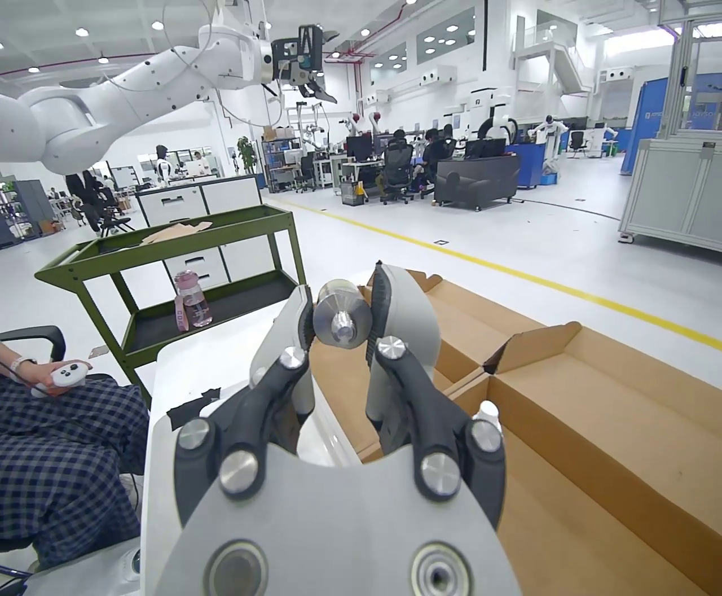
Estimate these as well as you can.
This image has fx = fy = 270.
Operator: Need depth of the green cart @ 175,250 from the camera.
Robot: 782 millimeters
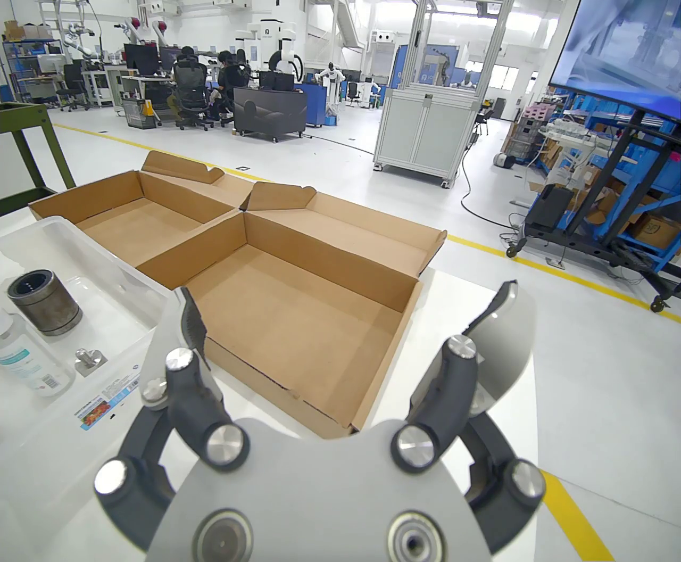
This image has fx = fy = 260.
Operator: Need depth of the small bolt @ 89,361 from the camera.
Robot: 268 millimeters
